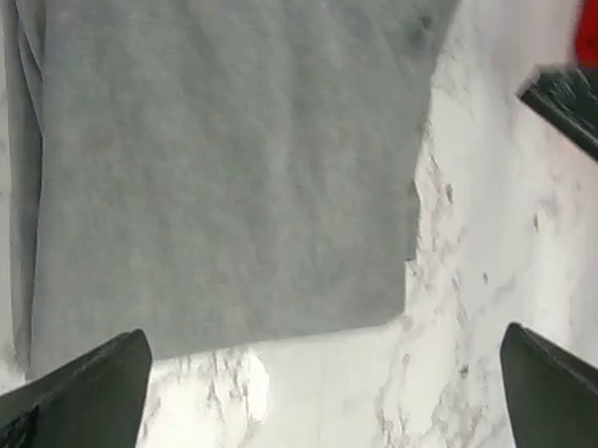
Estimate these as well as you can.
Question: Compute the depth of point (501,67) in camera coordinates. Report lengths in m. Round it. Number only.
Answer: 0.50

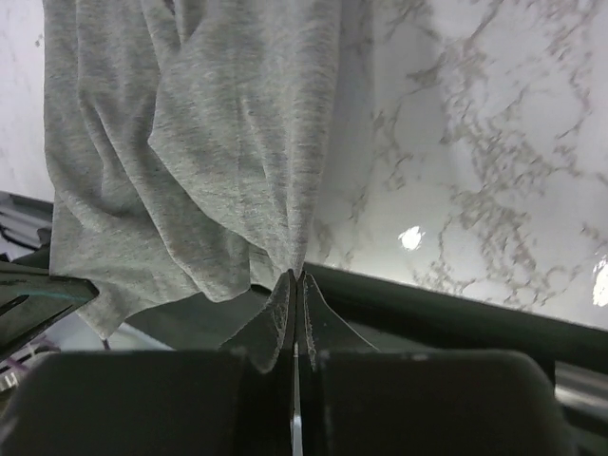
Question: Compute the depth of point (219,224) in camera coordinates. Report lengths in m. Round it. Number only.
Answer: 0.23

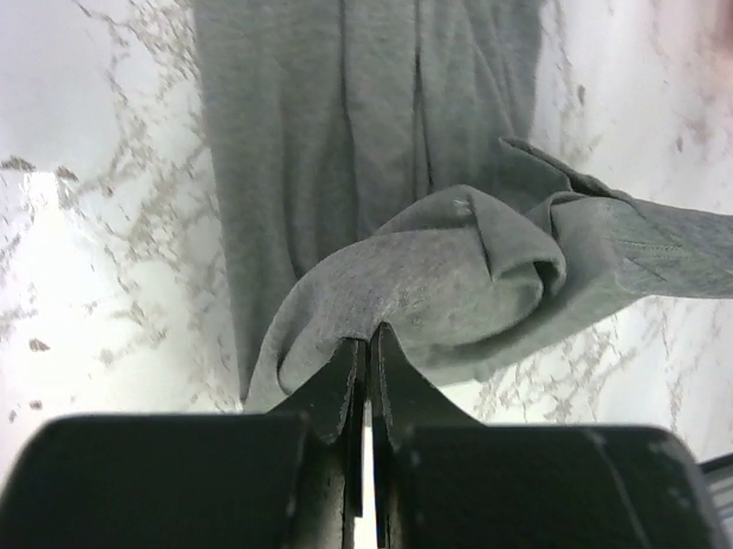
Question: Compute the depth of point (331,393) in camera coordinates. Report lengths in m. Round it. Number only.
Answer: 0.09

